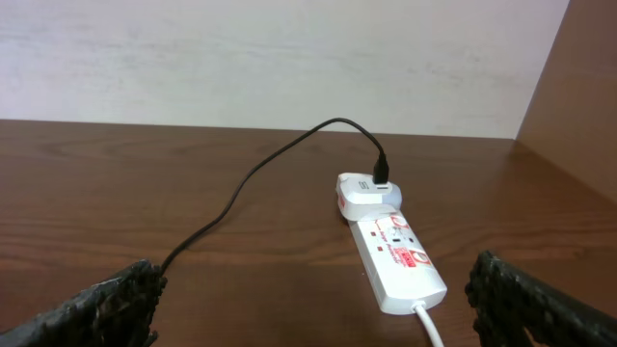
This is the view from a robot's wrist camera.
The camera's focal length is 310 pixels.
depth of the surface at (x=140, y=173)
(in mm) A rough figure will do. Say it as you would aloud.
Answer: Four hundred sixty-one millimetres.
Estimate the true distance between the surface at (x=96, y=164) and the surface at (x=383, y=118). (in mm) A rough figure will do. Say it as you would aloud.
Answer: Five hundred sixteen millimetres.
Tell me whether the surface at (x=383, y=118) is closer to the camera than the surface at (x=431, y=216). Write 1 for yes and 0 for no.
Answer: 0
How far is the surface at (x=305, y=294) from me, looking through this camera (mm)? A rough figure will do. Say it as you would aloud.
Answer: Two hundred ninety-seven millimetres.
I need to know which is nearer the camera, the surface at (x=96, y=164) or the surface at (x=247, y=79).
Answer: The surface at (x=96, y=164).
